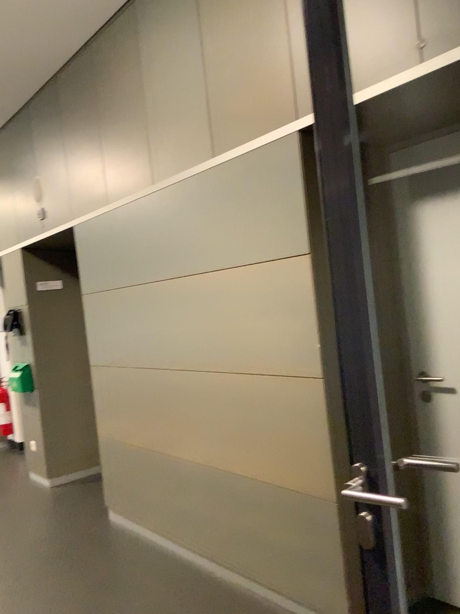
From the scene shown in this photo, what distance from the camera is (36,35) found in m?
3.20

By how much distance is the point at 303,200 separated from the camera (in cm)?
214

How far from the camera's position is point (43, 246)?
15.5ft

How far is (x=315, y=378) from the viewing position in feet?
7.19

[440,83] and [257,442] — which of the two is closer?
[440,83]

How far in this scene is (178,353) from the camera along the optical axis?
291 cm

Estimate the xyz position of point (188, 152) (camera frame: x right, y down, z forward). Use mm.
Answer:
(-205, -764, 2690)

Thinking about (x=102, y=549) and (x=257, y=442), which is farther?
(x=102, y=549)

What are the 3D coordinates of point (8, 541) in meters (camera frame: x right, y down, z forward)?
(-1.45, 1.54, 3.54)

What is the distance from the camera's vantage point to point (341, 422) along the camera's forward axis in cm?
207

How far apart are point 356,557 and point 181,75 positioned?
2244mm

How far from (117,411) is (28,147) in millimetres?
2238

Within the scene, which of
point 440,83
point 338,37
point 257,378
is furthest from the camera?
point 257,378

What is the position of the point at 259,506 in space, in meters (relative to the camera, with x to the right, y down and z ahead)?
(0.14, 0.93, 2.51)

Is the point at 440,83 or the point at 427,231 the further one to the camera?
the point at 427,231

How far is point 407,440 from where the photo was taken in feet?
7.19

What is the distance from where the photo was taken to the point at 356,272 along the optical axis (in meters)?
1.09

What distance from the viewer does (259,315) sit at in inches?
94.6

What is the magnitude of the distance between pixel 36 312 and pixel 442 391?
11.8 feet

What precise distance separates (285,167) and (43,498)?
3.45 m

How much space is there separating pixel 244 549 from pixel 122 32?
2839mm

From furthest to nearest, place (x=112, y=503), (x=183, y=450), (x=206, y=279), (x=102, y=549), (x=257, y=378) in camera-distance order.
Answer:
(x=112, y=503), (x=102, y=549), (x=183, y=450), (x=206, y=279), (x=257, y=378)

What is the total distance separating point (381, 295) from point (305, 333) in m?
0.42
